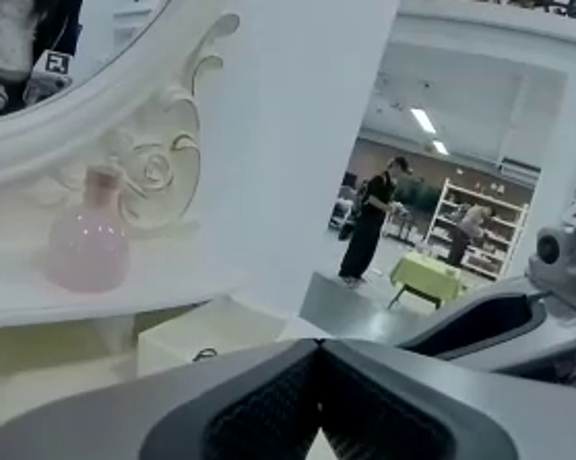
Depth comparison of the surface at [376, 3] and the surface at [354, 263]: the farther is the surface at [354, 263].
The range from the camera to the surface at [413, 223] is 4.634 m.
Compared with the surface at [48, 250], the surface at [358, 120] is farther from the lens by 0.618 m.
